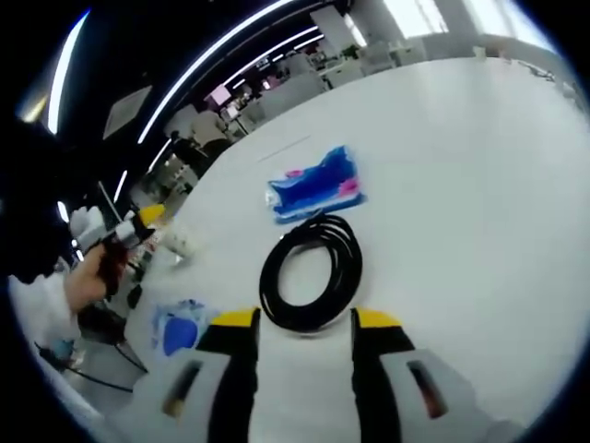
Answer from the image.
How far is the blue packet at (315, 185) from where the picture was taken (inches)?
10.1 in.
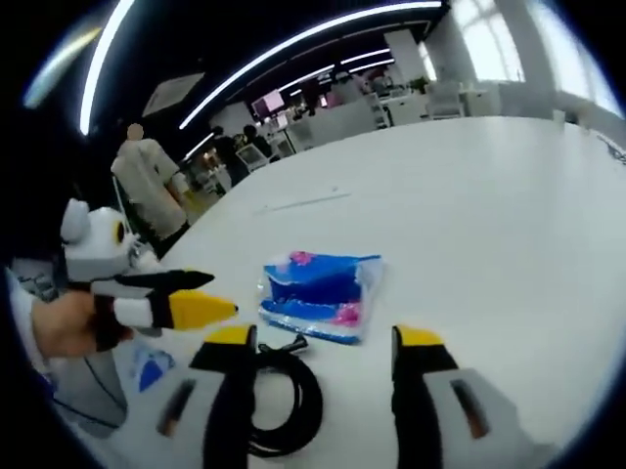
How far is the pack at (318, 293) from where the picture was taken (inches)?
8.3 in.
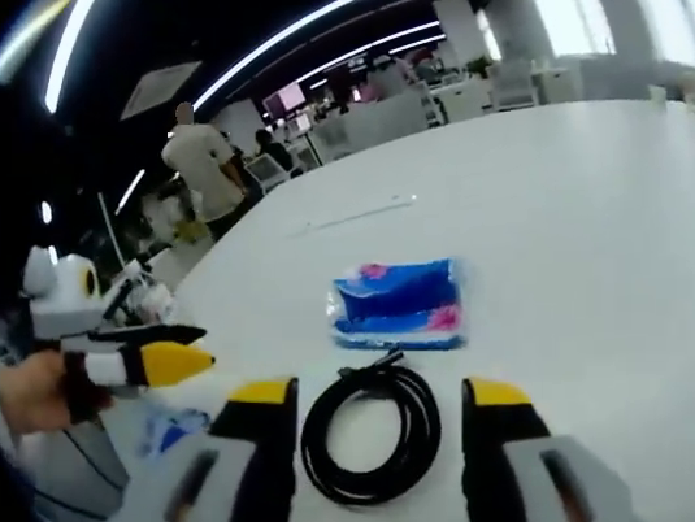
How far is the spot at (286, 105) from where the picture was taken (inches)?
123.4 in.
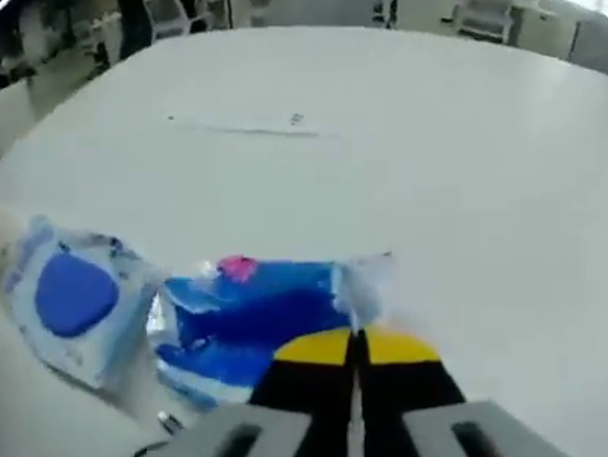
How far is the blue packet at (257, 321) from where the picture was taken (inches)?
6.1 in.
